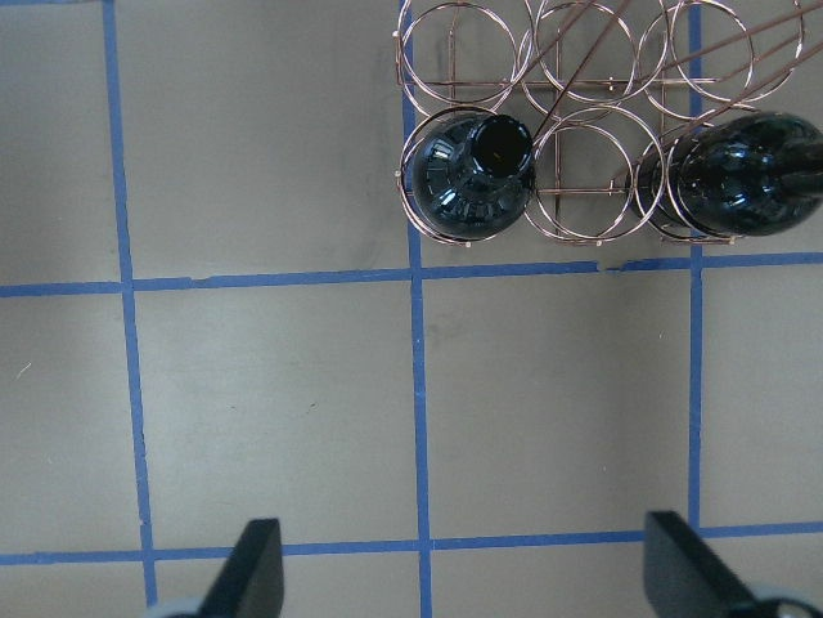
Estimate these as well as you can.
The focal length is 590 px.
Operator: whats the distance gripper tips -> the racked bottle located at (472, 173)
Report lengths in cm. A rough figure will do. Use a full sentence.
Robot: The Euclidean distance from the gripper fingertips to the racked bottle located at (472, 173) is 15 centimetres.
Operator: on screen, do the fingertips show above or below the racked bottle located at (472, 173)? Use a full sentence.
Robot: In the image, the fingertips are below the racked bottle located at (472, 173).
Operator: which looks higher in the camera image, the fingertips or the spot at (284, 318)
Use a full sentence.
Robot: The spot at (284, 318) is higher in the camera image.
